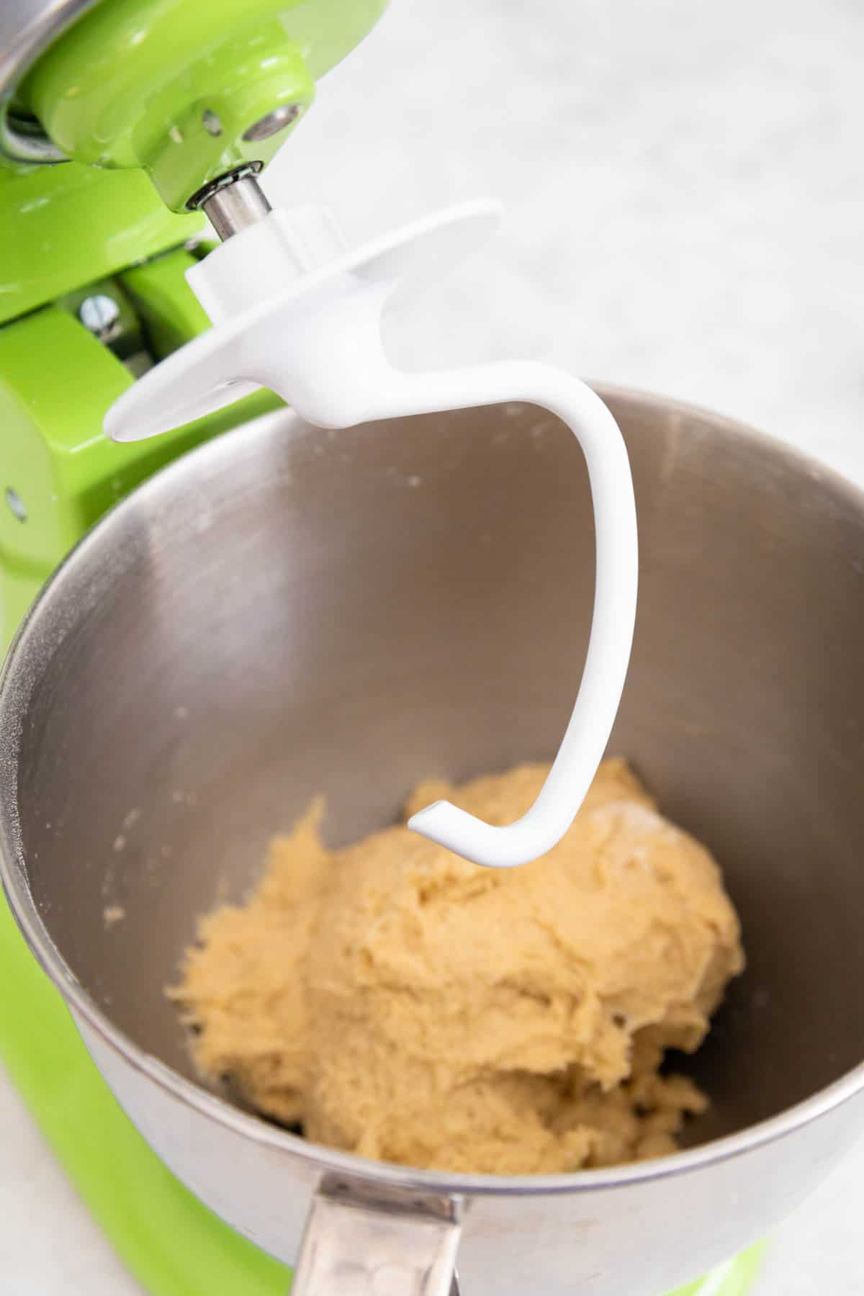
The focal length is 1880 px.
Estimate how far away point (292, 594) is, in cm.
56.9
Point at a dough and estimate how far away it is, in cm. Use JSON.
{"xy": [473, 986], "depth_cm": 52.6}
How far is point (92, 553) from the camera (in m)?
0.496
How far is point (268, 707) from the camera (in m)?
0.578
